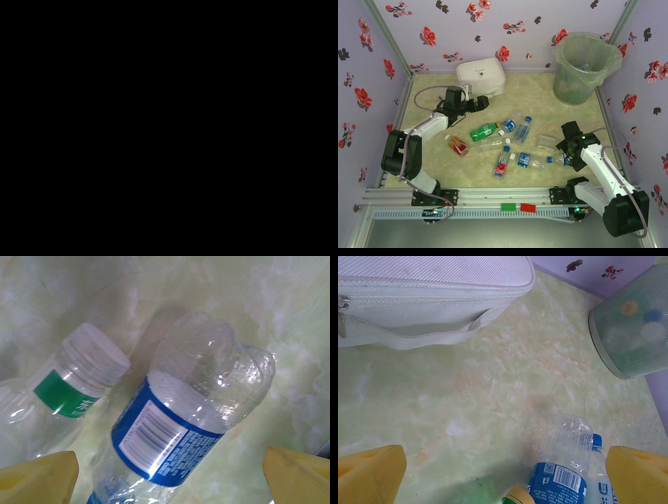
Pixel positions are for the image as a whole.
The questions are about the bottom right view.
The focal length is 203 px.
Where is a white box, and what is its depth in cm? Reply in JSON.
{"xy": [431, 297], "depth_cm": 16.2}
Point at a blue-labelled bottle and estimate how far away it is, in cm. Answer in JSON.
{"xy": [562, 473], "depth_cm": 22.2}
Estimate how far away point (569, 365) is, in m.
0.396
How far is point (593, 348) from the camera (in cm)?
47.4
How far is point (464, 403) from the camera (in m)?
0.242
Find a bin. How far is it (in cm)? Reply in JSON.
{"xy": [631, 323], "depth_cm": 41.5}
